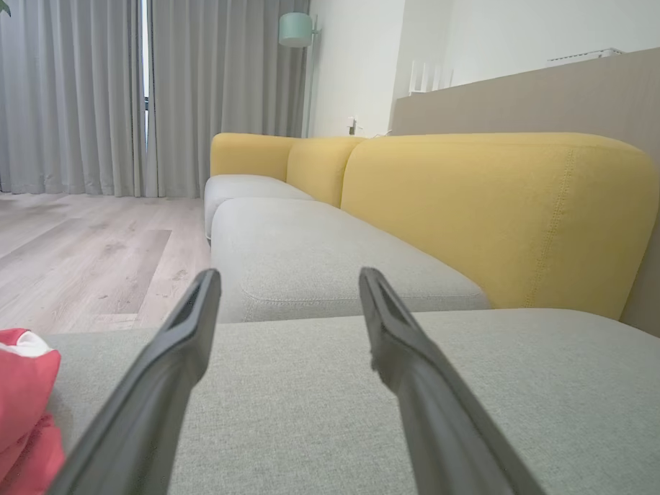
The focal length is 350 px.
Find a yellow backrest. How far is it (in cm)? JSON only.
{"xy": [526, 205], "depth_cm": 72.8}
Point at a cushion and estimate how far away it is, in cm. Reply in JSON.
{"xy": [292, 248], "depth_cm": 83.3}
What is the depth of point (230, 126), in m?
3.409
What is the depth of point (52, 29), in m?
2.889
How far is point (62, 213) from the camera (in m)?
2.530
